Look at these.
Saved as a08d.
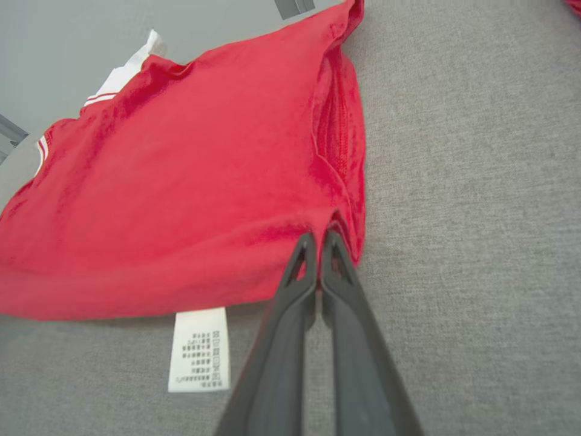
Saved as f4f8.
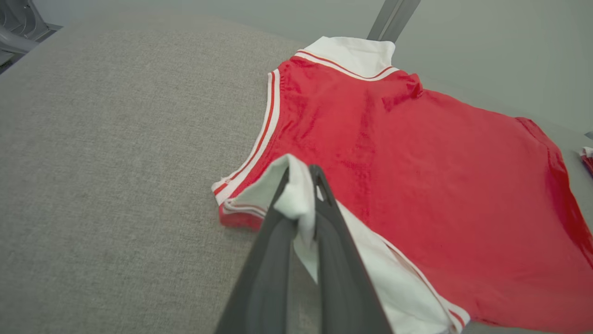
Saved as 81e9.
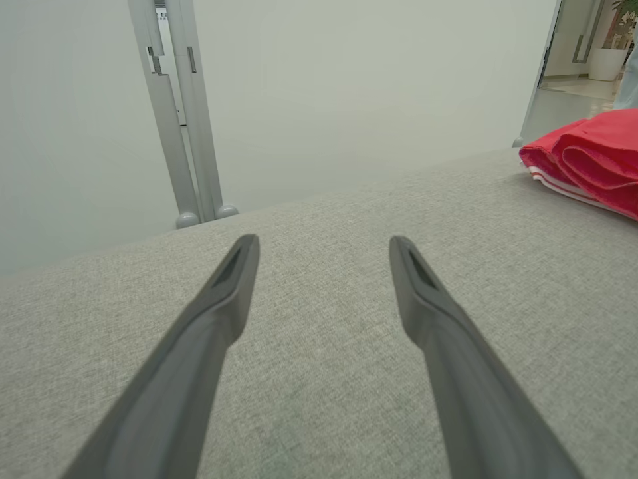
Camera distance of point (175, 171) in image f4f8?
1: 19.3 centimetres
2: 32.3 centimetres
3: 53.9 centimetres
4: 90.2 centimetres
1

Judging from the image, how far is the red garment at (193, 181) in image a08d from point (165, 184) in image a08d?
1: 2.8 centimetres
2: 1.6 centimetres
1

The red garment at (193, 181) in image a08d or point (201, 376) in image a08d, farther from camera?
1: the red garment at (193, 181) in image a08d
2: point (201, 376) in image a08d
1

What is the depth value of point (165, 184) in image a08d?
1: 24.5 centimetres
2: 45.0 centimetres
1

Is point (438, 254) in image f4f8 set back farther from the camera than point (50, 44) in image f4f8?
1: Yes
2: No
2

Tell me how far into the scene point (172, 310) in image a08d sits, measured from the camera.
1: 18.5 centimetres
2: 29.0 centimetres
1

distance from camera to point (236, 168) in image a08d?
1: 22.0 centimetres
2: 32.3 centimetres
1

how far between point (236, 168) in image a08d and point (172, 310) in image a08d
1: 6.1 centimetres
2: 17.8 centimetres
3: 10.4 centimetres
3

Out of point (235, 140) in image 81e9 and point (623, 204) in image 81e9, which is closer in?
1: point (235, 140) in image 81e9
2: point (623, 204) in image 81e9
2

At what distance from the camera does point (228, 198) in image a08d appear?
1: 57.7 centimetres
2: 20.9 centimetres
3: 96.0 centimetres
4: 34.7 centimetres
2

